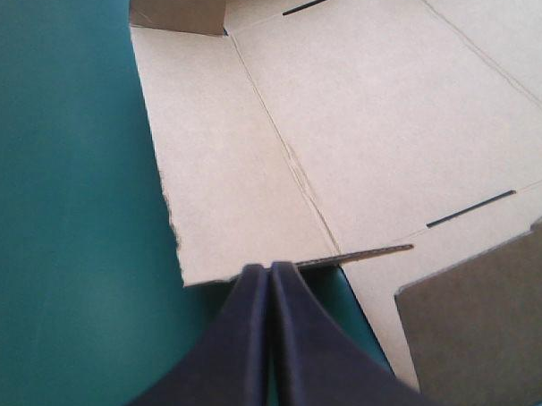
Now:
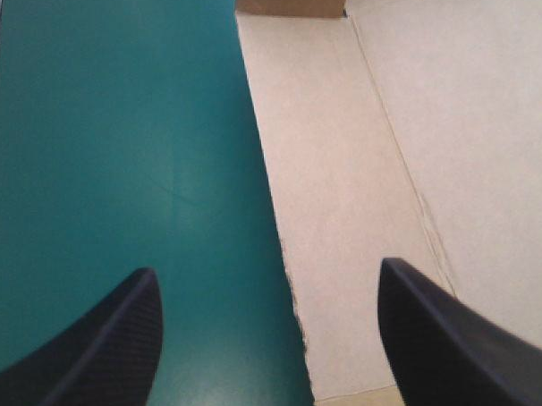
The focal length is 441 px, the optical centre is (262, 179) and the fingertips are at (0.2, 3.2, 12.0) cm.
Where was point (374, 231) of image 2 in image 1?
[246, 167]
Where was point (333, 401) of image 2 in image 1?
[202, 284]
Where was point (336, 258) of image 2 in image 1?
[211, 184]
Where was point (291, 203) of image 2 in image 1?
[170, 146]
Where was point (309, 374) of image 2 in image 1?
[181, 264]
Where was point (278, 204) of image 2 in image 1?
[159, 146]
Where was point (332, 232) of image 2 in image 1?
[208, 167]
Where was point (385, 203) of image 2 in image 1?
[257, 149]
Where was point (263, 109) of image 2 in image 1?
[150, 86]
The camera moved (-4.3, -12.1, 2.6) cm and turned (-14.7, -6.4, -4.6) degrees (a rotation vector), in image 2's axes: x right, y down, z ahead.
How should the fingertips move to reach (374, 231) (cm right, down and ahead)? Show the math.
Match in image 1: (246, 167)
Lens distortion: small
With the camera's turn undone = (246, 167) rotated by (14.7, 6.4, 4.6) degrees = (302, 51)
Shift in y = 51 − 231 = -180 px
Pixels from centre = 51 − 179 = -128 px
Depth = (focal length × move down − pixels from centre × move ahead) ÷ shift = (441 × (-12.1) − (-128) × 2.6) ÷ (-180) = (-5336.1 − (-332.8)) ÷ (-180) = -5003.3 ÷ (-180) = 27.8 cm
Right of the camera = (x − centre x) × depth ÷ focal length = (374 − 262) × 27.8 ÷ 441 = 7.1 cm
Down from the camera = (y − centre y) × depth ÷ focal length = (231 − 179) × 27.8 ÷ 441 = 3.3 cm
From the fingertips = (right, down, depth) − fingertips = (7.1, 3.3, 27.8) − (0.2, 3.2, 12.0) = (6.9, 0.1, 15.8) cm
Between the fingers? no
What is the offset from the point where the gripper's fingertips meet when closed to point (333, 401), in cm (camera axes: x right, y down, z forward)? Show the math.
Match in image 1: (202, 284)
Lens distortion: small
With the camera's turn undone = (202, 284) rotated by (14.7, 6.4, 4.6) degrees = (249, 166)
Shift in y = 166 − 401 = -235 px
Pixels from centre = 166 − 179 = -13 px
Depth = (focal length × move down − pixels from centre × move ahead) ÷ shift = (441 × (-12.1) − (-13) × 2.6) ÷ (-235) = (-5336.1 − (-33.8)) ÷ (-235) = -5302.3 ÷ (-235) = 22.6 cm
Right of the camera = (x − centre x) × depth ÷ focal length = (333 − 262) × 22.6 ÷ 441 = 3.6 cm
Down from the camera = (y − centre y) × depth ÷ focal length = (401 − 179) × 22.6 ÷ 441 = 11.4 cm
From the fingertips = (right, down, depth) − fingertips = (3.6, 11.4, 22.6) − (0.2, 3.2, 12.0) = (3.4, 8.2, 10.6) cm
Between the fingers? no
